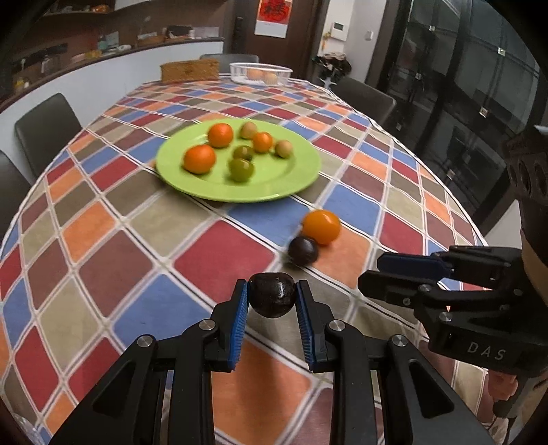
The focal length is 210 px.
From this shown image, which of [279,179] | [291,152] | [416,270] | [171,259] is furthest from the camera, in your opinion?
[291,152]

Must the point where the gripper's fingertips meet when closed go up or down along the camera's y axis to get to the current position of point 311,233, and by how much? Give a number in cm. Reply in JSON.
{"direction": "up", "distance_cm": 3.4}

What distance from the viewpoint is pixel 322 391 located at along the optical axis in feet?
0.381

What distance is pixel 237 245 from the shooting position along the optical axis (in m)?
0.188

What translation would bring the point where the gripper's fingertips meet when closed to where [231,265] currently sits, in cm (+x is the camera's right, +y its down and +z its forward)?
(-3.4, -0.7, 4.4)

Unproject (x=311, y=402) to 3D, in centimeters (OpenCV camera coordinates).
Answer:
(2.8, 11.8, 11.0)

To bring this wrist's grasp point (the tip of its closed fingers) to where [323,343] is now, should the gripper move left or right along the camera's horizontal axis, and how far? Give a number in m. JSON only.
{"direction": "right", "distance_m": 0.021}

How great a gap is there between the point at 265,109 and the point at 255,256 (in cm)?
42.0

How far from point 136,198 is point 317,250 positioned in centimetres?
20.9

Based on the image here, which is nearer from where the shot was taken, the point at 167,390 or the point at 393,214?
the point at 167,390

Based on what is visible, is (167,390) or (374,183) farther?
(374,183)

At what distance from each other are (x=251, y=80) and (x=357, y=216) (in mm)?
717

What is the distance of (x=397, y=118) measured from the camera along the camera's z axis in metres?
1.359

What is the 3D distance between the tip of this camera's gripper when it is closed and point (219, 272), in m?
0.057

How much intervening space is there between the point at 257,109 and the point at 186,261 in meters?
0.429

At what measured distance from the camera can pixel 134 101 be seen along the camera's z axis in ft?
1.591

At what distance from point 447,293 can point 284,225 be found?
16.0 centimetres

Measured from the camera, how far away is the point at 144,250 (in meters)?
0.168

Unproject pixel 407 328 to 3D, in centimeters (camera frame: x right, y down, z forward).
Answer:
(12.7, 8.9, 15.2)

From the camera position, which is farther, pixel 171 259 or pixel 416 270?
pixel 171 259

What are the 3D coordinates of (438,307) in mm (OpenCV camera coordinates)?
(84, 38, 77)

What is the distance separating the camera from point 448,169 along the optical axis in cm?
97.6

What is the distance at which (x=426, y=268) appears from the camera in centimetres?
12.2

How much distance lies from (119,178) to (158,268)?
0.556ft

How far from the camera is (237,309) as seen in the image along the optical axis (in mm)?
92

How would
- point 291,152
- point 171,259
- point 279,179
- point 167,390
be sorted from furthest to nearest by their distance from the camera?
1. point 291,152
2. point 279,179
3. point 171,259
4. point 167,390

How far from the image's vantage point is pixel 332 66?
4.968ft
